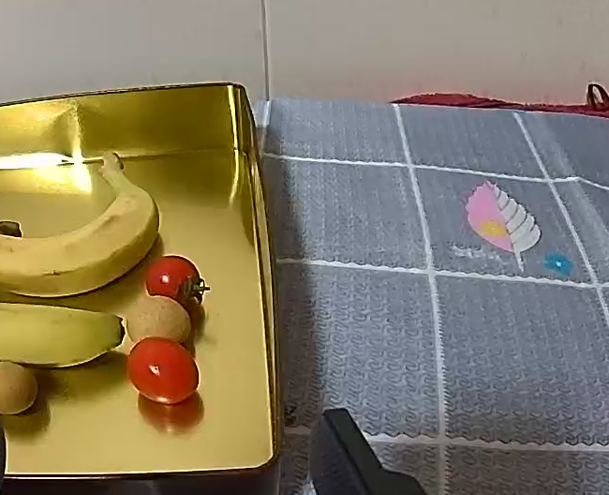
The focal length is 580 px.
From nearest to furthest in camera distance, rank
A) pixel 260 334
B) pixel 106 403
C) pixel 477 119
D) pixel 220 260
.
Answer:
pixel 106 403
pixel 260 334
pixel 220 260
pixel 477 119

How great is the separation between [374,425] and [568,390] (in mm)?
103

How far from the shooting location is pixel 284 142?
1.365 feet

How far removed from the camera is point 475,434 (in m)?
0.239

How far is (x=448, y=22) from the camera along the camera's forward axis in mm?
458

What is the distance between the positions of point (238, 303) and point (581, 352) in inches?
7.27

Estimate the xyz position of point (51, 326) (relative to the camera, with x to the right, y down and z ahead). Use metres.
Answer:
(-0.110, 0.035, 0.235)

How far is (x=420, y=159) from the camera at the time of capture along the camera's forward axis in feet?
1.328

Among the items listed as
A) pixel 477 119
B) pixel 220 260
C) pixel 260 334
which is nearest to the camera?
pixel 260 334

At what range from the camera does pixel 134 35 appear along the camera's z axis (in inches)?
18.45

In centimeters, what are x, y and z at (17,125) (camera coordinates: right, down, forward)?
(-20.0, -8.9, 36.6)

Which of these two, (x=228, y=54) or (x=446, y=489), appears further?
(x=228, y=54)

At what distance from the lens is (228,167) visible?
0.386 metres

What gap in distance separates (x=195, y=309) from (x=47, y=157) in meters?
0.189

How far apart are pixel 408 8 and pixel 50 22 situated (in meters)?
0.316

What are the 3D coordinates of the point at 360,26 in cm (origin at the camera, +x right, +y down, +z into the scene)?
(5.4, -18.5, 46.5)

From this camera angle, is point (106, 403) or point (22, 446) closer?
point (22, 446)

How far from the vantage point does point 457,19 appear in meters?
0.456

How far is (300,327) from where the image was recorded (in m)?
0.282

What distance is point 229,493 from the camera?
0.169m

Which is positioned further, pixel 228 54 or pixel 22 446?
pixel 228 54

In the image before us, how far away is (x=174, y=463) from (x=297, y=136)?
0.885 feet

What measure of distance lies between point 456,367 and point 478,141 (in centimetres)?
22.1
